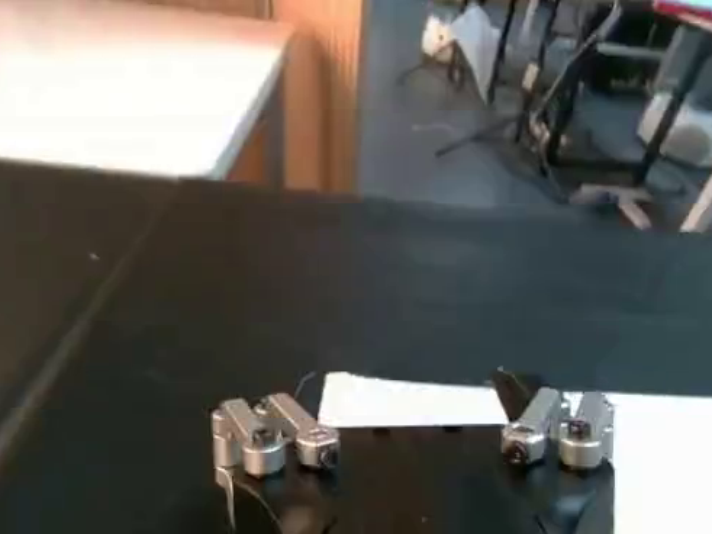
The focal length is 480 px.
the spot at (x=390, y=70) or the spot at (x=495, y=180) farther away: the spot at (x=390, y=70)
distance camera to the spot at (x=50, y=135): 485 mm
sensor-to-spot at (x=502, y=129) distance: 2694 mm
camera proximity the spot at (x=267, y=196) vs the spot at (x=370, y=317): the spot at (x=370, y=317)
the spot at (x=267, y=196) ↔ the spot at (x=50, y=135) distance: 241 mm
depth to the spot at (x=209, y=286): 332 mm
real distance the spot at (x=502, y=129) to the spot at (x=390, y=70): 1133 mm
